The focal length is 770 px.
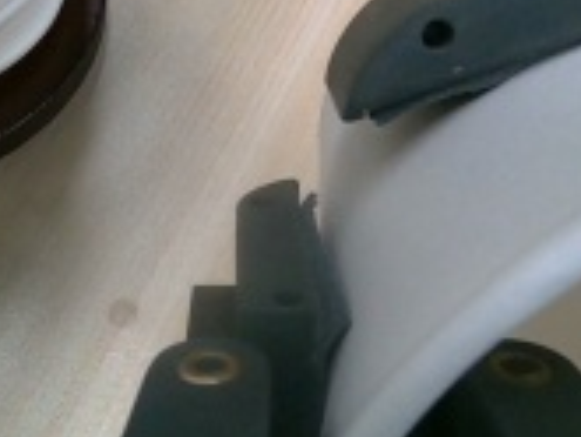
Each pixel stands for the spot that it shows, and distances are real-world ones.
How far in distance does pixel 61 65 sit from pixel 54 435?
0.081m

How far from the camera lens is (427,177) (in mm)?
86

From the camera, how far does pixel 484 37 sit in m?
0.085

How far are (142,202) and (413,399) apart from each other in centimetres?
11.7

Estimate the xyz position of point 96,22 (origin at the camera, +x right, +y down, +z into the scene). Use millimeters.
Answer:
(-47, -47, 179)

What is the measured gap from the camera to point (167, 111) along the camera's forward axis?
18.6 cm

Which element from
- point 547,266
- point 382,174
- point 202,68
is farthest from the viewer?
point 202,68

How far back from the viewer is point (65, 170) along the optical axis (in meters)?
0.174

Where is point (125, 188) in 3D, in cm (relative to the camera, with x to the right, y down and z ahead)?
(-3.9, -0.7, 17.6)

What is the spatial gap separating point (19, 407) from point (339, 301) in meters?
0.095

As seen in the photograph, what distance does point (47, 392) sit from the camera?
155 mm

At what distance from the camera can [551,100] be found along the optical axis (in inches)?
3.17

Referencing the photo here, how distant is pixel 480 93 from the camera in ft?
0.295

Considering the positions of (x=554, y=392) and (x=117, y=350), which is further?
(x=117, y=350)

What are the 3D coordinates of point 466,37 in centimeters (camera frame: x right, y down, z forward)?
(1.9, -2.0, 8.5)

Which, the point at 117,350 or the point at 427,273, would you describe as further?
the point at 117,350

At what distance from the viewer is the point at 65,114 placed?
18.0 cm

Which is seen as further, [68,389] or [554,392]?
[68,389]

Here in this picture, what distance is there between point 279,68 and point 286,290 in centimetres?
12.7

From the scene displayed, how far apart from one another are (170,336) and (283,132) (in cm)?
5.9

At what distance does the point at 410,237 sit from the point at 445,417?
0.018 meters

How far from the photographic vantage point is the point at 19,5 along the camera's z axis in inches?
5.93

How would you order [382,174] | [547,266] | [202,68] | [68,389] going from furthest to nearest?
[202,68]
[68,389]
[382,174]
[547,266]
